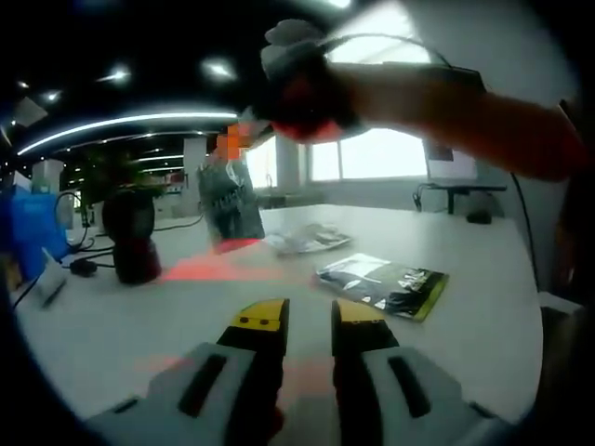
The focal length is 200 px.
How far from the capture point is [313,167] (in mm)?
2332

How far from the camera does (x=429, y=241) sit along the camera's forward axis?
1.161 feet

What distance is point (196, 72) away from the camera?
2096mm

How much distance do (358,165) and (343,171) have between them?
0.662 ft

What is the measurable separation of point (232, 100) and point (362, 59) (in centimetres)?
285.8

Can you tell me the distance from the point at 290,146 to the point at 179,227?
211.0 centimetres

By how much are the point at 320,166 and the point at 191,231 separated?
6.060ft

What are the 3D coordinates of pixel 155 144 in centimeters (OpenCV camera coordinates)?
(-388.4, -186.5, 384.4)

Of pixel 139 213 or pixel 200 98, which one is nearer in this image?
pixel 139 213

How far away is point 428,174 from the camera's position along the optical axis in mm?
812

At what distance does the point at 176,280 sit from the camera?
0.765 ft

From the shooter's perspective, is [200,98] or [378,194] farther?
[200,98]

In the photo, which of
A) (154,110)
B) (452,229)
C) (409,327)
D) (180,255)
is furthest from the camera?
(154,110)

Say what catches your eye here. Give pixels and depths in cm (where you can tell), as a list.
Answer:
- held packet [229, 203]: 24.1 cm
- scanner [131, 233]
- clear plastic packet [305, 239]
- dark green-edged flat packet [383, 282]: 20.7 cm

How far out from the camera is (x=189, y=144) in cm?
449.4

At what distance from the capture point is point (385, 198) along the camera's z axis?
5.145ft

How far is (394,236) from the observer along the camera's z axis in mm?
419

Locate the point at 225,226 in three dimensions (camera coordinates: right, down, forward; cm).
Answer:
(-10.2, 1.4, 24.3)
